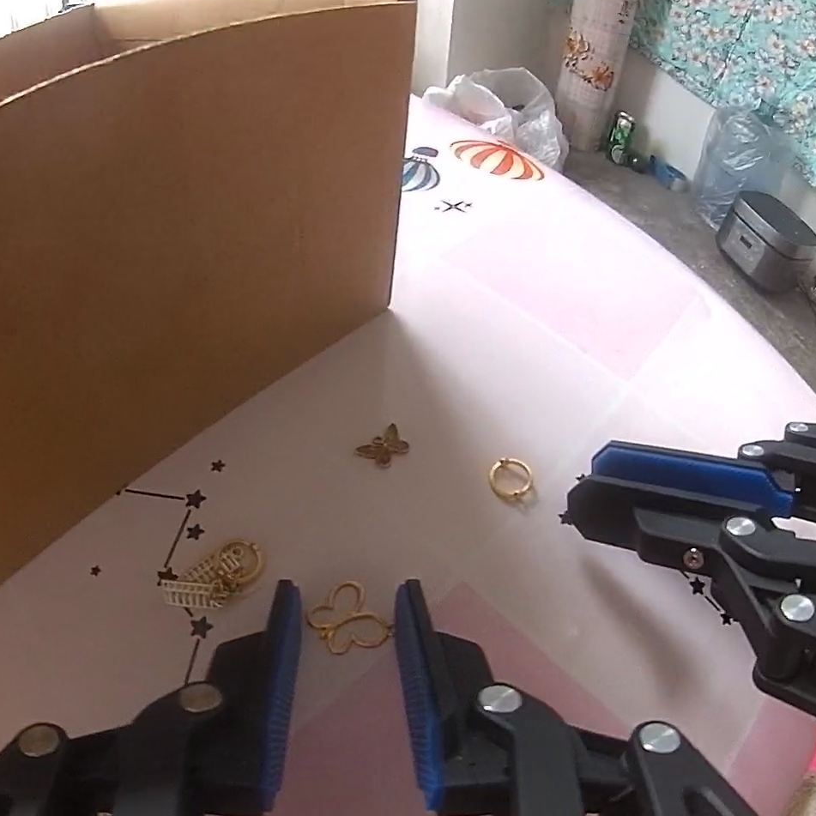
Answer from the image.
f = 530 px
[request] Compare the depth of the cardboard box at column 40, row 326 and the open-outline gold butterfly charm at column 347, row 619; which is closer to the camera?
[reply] cardboard box
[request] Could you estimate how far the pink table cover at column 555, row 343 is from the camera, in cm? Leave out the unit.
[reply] 18.9
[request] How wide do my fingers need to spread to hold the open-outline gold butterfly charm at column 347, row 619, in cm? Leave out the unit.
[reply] 1.4
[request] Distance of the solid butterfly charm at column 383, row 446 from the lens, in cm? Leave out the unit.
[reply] 16.2
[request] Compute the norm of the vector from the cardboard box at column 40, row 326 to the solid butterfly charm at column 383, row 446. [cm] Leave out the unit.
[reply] 10.4
